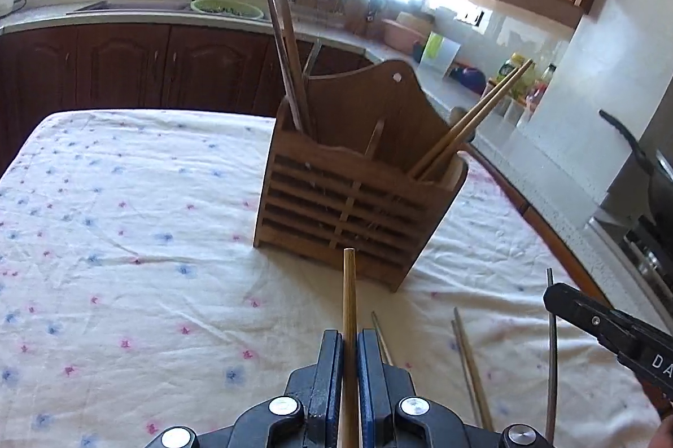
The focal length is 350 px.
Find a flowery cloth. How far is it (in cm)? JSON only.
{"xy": [109, 302], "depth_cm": 21.2}
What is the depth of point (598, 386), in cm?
31.1
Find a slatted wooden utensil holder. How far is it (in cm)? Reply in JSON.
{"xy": [329, 197], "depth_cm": 27.0}
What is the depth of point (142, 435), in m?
0.159
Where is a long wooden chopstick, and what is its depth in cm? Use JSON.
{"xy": [480, 111], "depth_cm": 25.7}
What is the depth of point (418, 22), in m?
1.429
